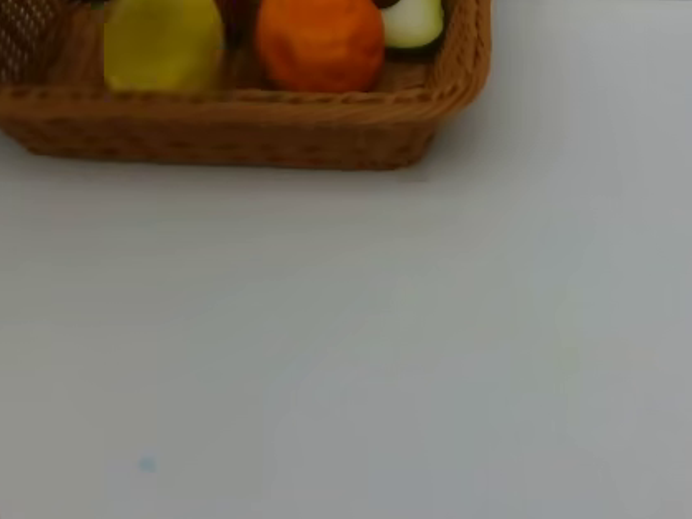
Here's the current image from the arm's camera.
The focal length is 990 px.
Operator: Depth of the surface at (491, 273) from the viewer? Roughly is fine. Tell me briefly.
Robot: Somewhere near 51 cm.
Operator: the surface at (497, 17) or the surface at (587, 455) nearer to camera
Tell me briefly.
Robot: Going with the surface at (587, 455).
Operator: Would you say the surface at (156, 483) lies more than 100 cm from where the camera is? Return a boolean.
Robot: false
Operator: What depth does the camera see the surface at (187, 156) at? Roughly is fine. Tell me briefly.
Robot: The depth is 56 cm.
Operator: Please compute the straight-line distance between the surface at (187, 156) and the surface at (156, 483). Roughly is fine. Tell me briefly.
Robot: Roughly 20 cm in a straight line.
Operator: What distance is the surface at (210, 326) from the camera at? Roughly is fine. Tell me briefly.
Robot: Depth: 49 cm.
Operator: How far is the surface at (177, 285) from me, looking through this camera? Roughly is fine. Tell me briefly.
Robot: Close to 51 cm.
